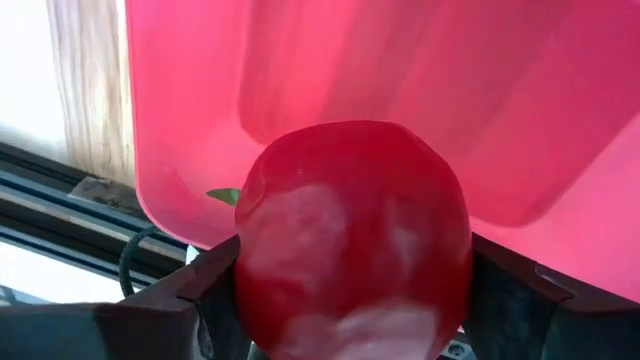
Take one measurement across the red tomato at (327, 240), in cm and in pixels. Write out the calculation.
Real size ≈ 5.4 cm
Endpoints: (241, 240), (470, 240)
Apparent size = 470 - 241 = 229 px
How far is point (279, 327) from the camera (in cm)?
7.1
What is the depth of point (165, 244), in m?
0.21
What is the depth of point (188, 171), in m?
0.14
